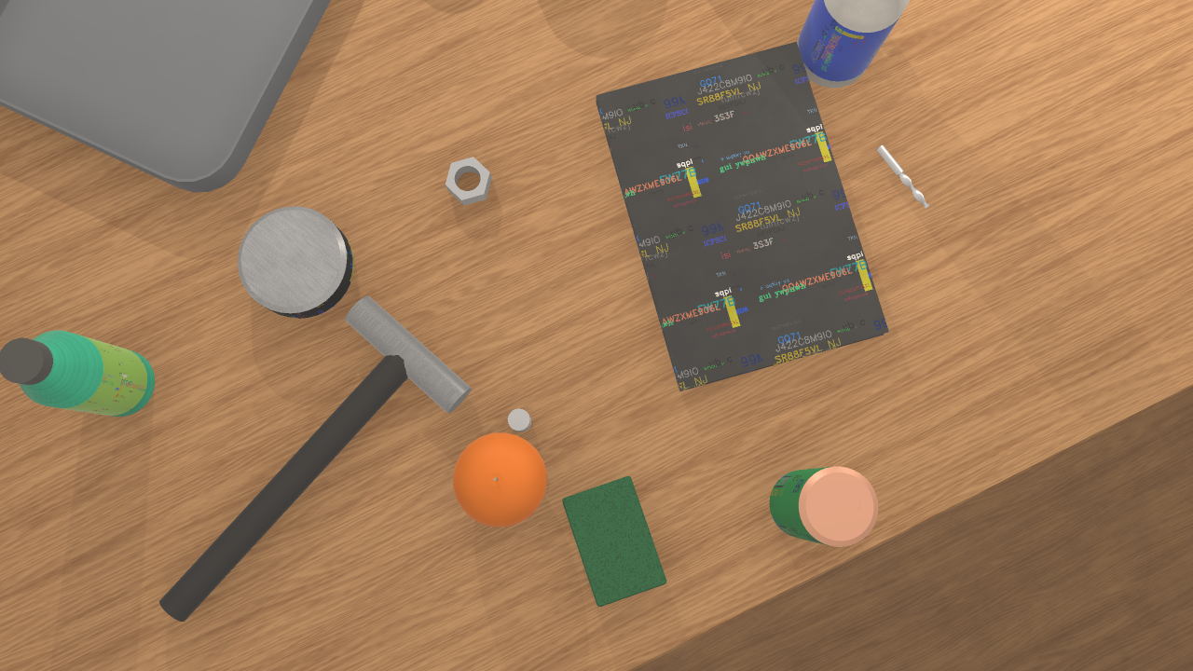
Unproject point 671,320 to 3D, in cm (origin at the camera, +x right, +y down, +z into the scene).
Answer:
(5.9, -1.2, 86.3)

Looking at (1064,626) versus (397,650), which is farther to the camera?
(1064,626)

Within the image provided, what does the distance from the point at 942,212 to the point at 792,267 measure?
0.137 meters

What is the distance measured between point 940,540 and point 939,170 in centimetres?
81.9

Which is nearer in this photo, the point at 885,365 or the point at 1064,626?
the point at 885,365

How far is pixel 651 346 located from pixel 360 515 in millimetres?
265

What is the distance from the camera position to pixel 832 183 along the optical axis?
34.59 inches

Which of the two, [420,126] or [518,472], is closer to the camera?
[518,472]

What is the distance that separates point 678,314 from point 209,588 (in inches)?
16.35

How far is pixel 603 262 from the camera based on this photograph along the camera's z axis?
887 mm

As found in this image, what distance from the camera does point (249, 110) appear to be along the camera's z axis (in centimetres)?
90.2

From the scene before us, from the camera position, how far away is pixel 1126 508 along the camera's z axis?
1.571 meters

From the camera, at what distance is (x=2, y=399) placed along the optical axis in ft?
2.860

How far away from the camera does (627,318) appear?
0.881m

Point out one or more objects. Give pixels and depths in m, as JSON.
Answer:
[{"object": "nut", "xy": [459, 171], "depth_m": 0.886}, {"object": "sponge", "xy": [614, 540], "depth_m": 0.830}]

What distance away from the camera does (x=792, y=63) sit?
2.928 feet

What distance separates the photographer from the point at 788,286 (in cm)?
86.7

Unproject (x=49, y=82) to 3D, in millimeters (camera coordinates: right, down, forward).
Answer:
(-450, -208, 905)
